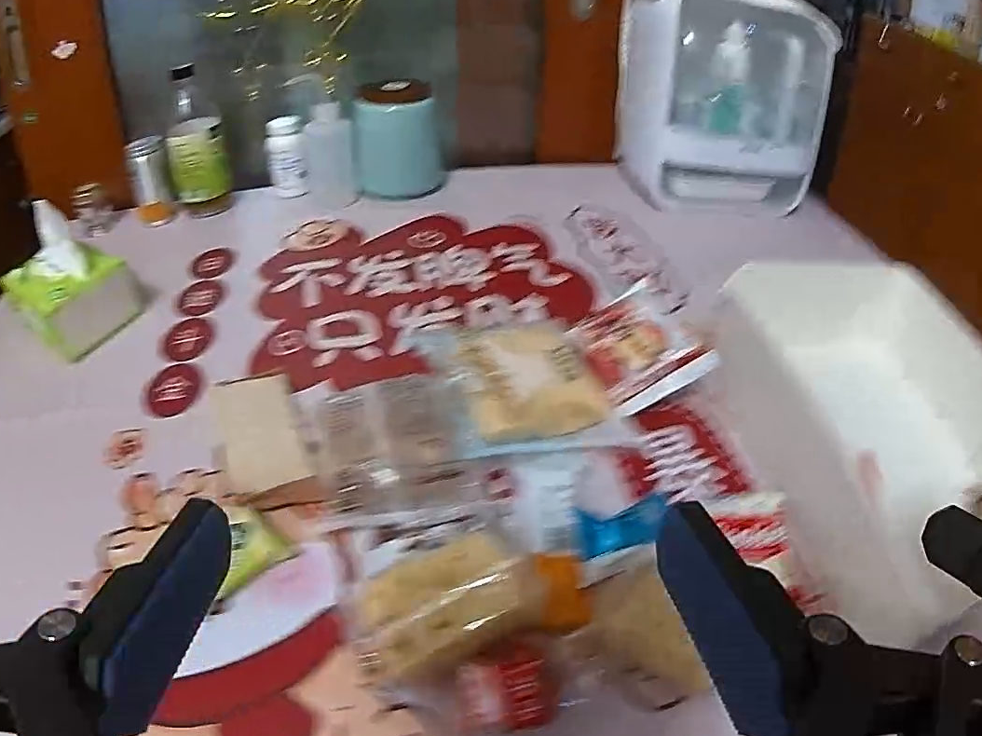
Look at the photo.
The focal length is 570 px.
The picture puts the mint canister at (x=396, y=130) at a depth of 63.9 centimeters.
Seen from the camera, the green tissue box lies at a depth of 44.4 centimeters.
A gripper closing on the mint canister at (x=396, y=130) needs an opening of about 10.1 centimeters.
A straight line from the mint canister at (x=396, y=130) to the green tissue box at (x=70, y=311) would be 41.2 centimeters long.
